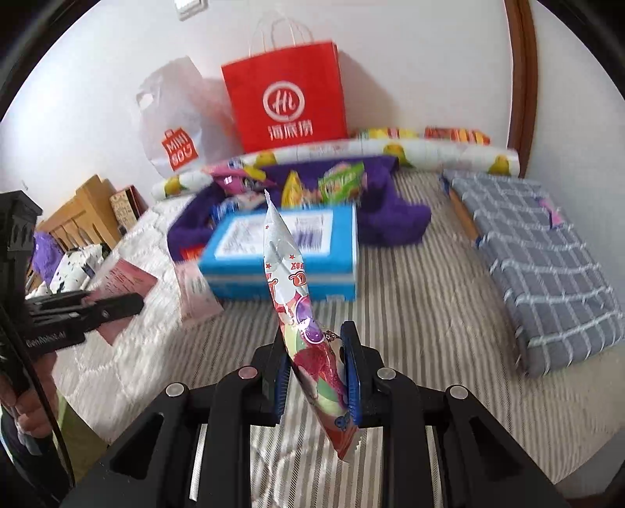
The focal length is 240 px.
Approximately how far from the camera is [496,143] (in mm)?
461

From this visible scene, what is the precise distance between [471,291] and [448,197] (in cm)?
19.8

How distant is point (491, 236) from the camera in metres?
0.215

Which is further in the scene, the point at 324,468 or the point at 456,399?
the point at 324,468

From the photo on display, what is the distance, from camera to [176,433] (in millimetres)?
47

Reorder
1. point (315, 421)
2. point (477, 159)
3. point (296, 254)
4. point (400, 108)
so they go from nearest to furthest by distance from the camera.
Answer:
1. point (296, 254)
2. point (315, 421)
3. point (477, 159)
4. point (400, 108)

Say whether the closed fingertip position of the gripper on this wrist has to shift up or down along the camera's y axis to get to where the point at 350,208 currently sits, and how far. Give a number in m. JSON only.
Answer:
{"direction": "up", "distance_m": 0.097}

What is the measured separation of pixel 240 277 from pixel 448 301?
20.8 cm

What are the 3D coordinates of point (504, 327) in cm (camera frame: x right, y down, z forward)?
(18.3, 6.0, 17.7)

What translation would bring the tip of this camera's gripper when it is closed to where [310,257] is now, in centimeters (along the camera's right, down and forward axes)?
(-0.7, -4.4, 7.4)

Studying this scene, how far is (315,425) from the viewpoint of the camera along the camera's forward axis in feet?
0.510

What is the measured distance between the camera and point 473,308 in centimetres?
20.3

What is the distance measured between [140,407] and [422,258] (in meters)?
0.357

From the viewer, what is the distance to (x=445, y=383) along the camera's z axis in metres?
0.159

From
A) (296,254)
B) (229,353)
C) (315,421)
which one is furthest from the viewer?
(229,353)

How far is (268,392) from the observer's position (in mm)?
72

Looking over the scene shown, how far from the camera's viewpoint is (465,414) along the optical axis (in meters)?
0.053

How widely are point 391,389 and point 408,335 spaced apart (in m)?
0.142

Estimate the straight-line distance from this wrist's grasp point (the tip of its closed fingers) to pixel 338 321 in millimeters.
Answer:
93

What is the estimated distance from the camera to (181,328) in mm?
235

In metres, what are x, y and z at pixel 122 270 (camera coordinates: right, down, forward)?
(-0.169, 0.004, 0.158)

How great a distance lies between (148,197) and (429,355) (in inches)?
38.65

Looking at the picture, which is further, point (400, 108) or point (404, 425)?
point (400, 108)

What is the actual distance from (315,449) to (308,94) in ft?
1.712

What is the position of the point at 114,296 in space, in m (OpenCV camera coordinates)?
(-0.158, 0.024, 0.136)

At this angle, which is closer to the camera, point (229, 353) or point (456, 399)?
point (456, 399)

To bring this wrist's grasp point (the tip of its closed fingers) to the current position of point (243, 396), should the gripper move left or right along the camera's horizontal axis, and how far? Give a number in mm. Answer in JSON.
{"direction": "left", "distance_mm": 25}
